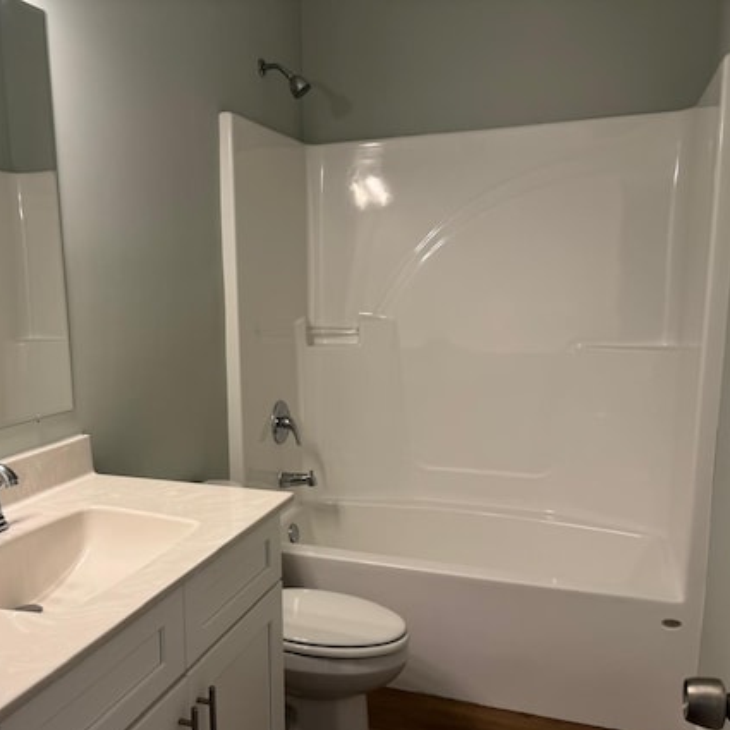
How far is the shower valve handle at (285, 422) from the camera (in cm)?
299.3
